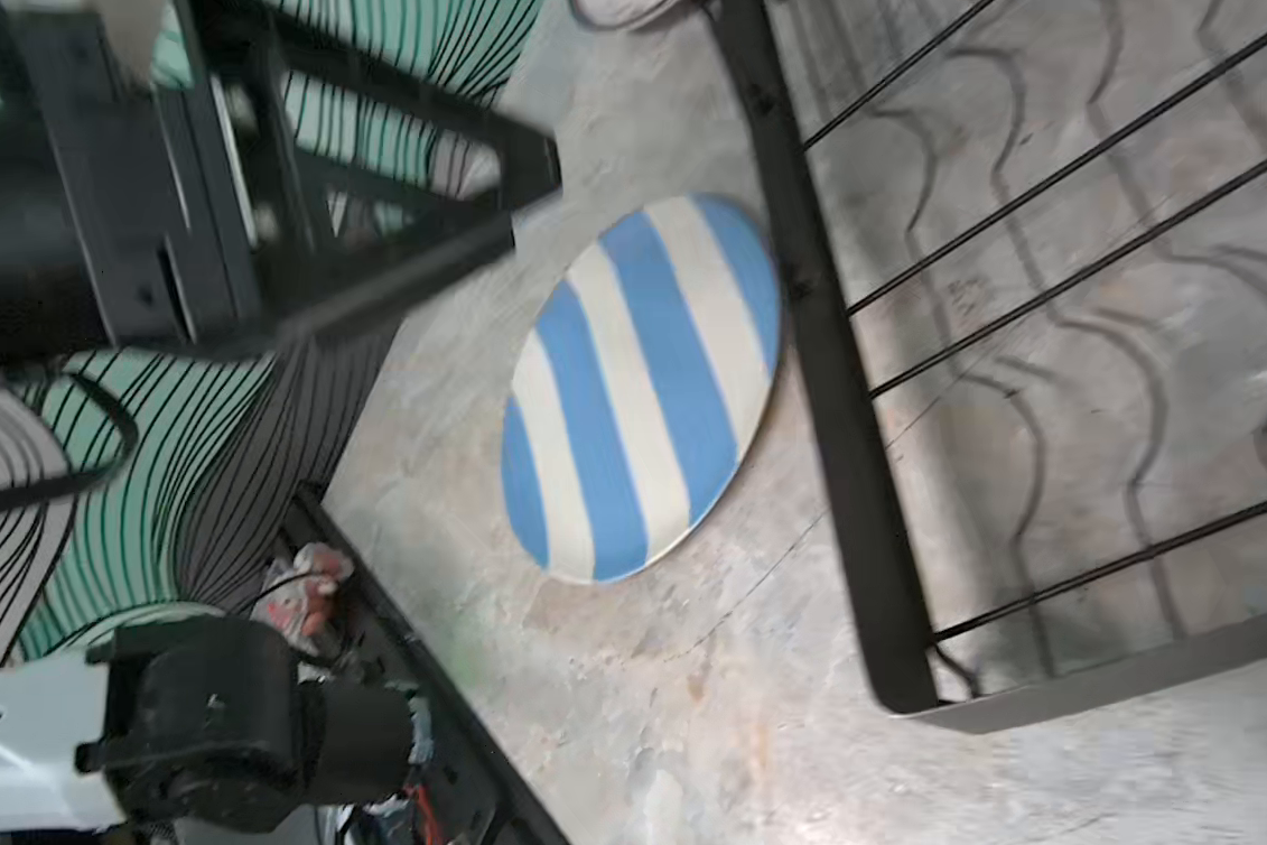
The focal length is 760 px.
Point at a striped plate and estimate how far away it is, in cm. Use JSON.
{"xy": [642, 380], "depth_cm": 40.2}
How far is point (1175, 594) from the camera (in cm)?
22.7
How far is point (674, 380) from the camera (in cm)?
38.6
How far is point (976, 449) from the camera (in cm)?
27.7
